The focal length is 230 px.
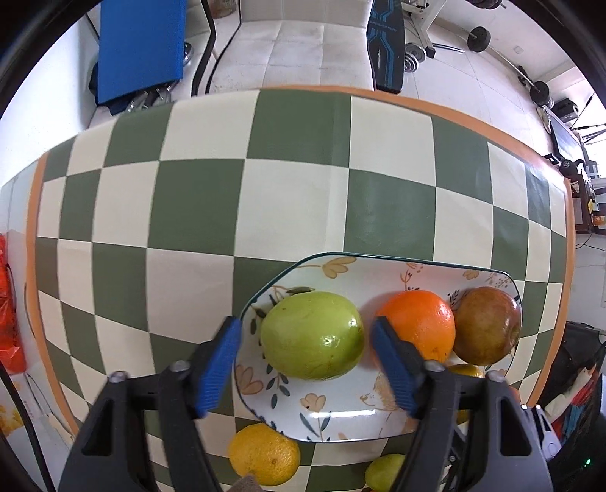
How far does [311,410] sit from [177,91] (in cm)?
72.8

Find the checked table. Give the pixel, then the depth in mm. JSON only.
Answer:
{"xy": [189, 208], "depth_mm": 164}

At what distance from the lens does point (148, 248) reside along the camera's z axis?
0.163 m

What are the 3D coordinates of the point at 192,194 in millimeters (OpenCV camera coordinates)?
(-88, -50, 163)

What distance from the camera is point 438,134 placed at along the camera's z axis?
0.560ft

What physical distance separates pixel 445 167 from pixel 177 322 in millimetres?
270

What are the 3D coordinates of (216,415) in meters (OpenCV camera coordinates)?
(-0.085, 0.152, 0.173)

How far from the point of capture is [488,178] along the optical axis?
0.577 feet

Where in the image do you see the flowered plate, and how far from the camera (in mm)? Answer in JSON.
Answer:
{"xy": [341, 416], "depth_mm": 166}

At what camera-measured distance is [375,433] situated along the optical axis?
156 millimetres

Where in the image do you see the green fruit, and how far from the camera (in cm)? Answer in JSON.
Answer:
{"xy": [312, 334], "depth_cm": 11.1}

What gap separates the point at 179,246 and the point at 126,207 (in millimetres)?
70

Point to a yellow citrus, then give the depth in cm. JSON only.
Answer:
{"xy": [264, 454], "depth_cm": 12.8}

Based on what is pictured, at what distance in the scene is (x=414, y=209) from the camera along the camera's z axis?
173mm

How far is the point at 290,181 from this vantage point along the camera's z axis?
167mm

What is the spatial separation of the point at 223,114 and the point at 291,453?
0.942 feet

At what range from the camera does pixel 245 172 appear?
0.540ft

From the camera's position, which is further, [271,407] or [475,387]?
[271,407]

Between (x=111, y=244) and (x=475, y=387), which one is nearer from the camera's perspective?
(x=475, y=387)

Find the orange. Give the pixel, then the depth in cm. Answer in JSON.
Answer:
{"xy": [418, 325], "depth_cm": 12.2}

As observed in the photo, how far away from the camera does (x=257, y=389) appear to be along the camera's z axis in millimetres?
151

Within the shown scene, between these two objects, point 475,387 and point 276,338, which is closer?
point 475,387
